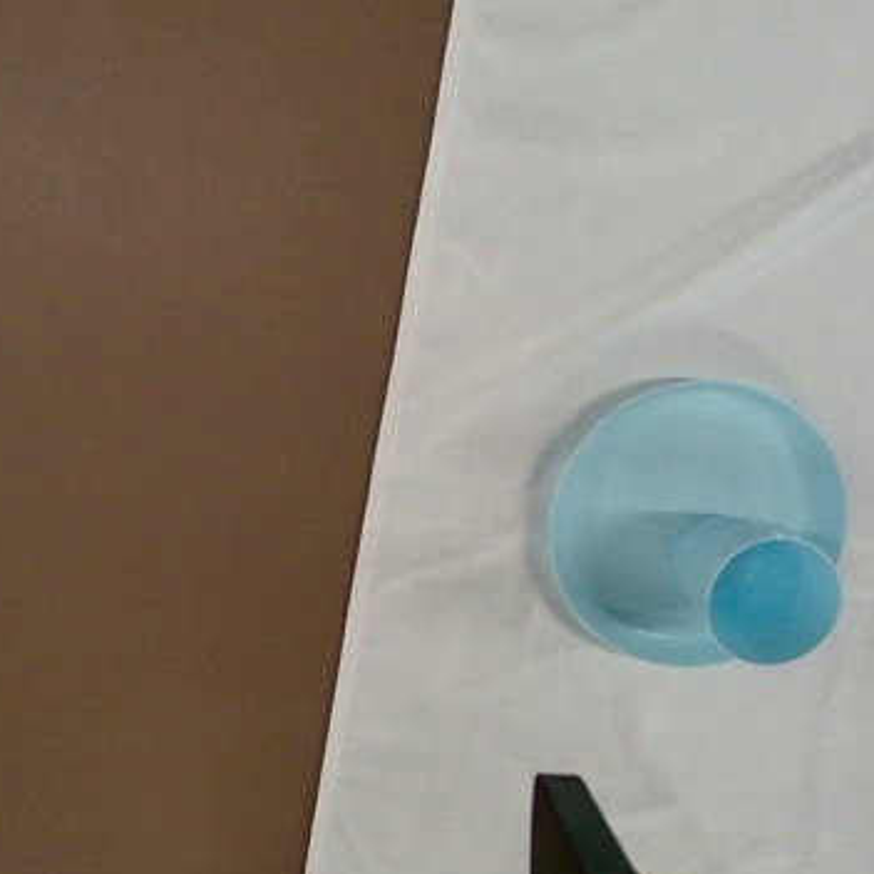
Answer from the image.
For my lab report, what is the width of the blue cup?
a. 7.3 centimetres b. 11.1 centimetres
a
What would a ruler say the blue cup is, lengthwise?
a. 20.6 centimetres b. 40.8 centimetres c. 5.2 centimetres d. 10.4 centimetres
d
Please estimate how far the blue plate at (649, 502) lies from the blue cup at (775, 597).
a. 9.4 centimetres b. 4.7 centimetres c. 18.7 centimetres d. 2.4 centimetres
a
